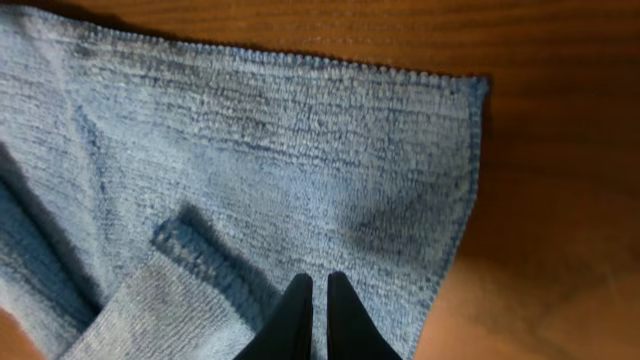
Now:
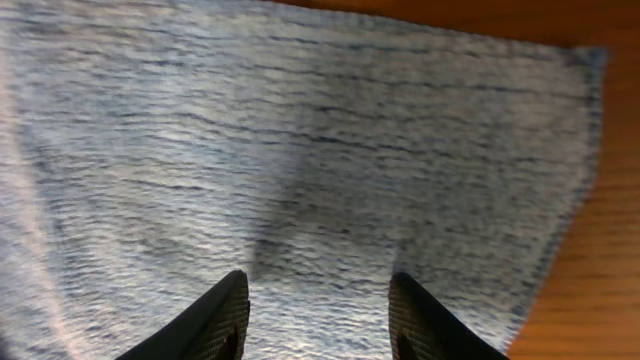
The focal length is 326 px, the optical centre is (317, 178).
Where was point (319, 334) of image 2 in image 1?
out of view
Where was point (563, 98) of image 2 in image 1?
moved
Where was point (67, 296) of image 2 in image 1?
out of view
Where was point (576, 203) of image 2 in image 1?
moved
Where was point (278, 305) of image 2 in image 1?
out of view
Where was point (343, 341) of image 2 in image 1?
out of view
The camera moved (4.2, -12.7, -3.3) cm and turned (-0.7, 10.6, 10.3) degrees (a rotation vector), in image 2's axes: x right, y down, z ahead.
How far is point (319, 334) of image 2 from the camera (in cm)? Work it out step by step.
Match in image 1: out of view, so can't triangulate
Estimated depth ≈ 10.9 cm
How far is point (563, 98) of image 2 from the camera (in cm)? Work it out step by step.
Match in image 1: it moved, so can't triangulate
Estimated depth ≈ 7.9 cm
